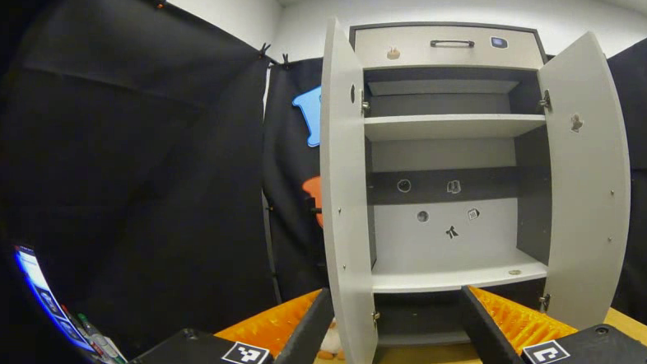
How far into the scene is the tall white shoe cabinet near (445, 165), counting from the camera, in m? 0.740 m from the camera.
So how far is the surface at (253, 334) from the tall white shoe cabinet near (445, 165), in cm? That's roughly 77.3 cm.
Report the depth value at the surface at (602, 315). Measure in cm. Estimated at 18.9 cm.
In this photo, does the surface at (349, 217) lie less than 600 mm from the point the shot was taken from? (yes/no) Yes.
